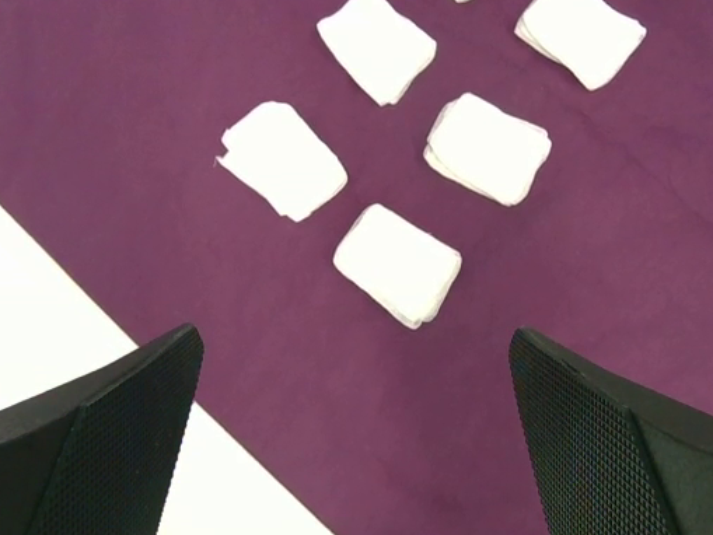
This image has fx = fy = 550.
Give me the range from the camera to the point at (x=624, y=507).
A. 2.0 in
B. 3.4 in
B

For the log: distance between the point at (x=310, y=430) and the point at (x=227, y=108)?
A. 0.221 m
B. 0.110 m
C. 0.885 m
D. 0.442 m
A

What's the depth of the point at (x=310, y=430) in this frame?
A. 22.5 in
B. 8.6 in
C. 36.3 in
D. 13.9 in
D

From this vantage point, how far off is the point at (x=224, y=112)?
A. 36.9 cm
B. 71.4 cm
A

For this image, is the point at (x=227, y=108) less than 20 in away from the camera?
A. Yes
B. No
A

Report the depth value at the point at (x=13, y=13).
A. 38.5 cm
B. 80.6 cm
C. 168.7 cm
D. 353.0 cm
A

